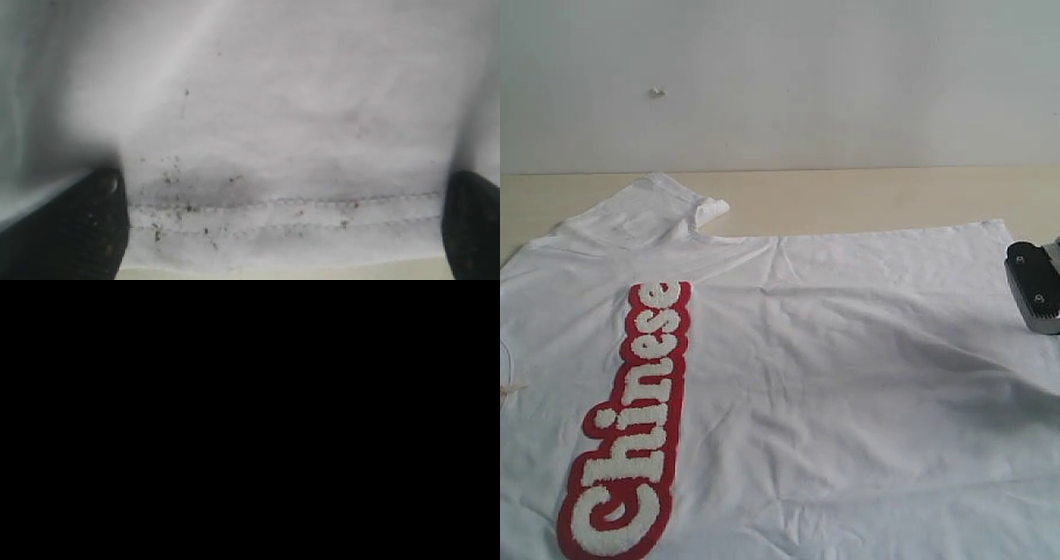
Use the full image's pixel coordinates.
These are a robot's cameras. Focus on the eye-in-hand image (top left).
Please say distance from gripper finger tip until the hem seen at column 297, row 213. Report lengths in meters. 0.007
